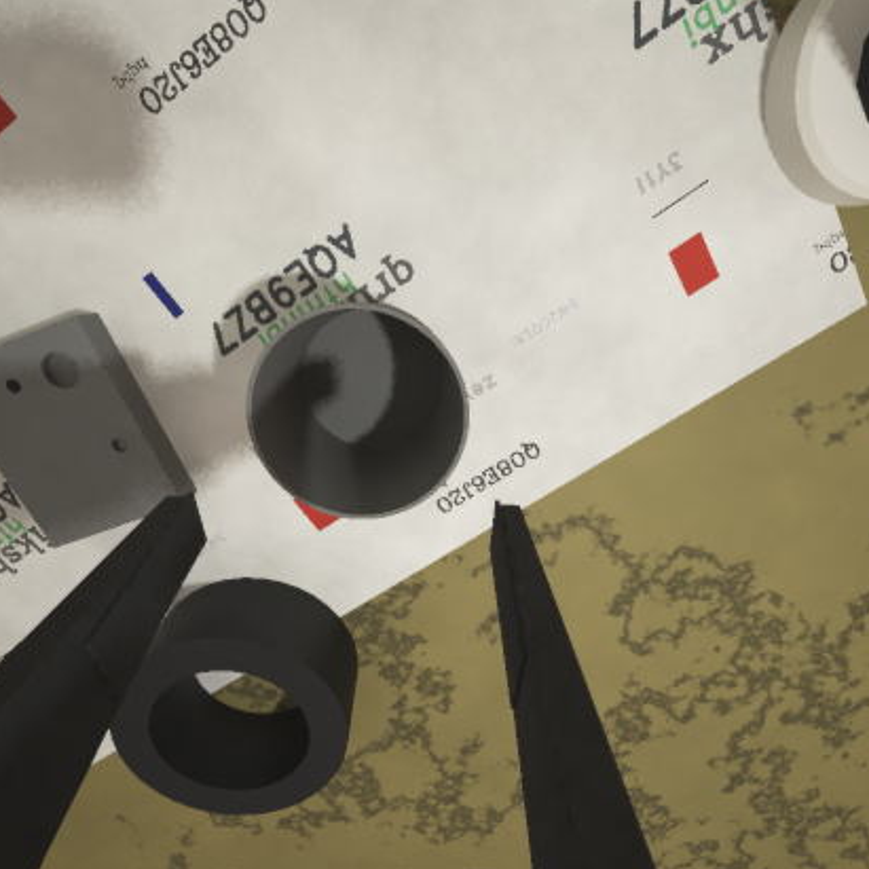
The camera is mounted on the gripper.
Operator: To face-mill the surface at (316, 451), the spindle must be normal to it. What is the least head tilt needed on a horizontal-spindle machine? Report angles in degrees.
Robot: 3°
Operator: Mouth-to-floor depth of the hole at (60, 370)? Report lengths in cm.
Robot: 0.5 centimetres
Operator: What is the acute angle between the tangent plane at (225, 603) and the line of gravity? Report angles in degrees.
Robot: 0°
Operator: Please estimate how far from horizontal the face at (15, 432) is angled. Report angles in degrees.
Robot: 0°
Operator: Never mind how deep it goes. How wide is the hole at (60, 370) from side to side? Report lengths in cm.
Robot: 1.5 centimetres
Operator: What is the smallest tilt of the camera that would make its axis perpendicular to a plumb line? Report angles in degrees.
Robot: 73°
